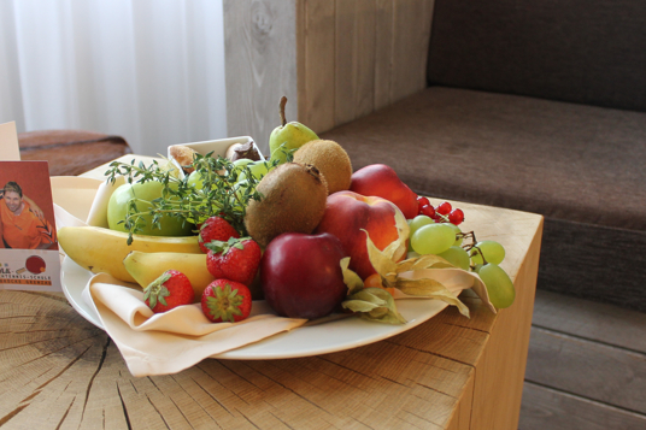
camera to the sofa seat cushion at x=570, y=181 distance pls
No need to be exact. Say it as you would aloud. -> One hundred nine centimetres.
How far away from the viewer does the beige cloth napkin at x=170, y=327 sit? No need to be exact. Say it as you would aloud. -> Sixty centimetres.
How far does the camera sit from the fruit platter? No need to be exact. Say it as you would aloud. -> Sixty-two centimetres.
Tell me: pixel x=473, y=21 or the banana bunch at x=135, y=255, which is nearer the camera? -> The banana bunch at x=135, y=255.
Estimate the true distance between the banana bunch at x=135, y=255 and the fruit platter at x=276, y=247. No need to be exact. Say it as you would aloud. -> Eleven centimetres.
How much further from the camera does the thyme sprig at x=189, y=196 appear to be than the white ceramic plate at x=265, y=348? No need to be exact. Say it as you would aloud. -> Ten centimetres.
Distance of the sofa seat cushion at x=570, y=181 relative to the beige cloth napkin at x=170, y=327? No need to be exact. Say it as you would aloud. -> Sixty-five centimetres.
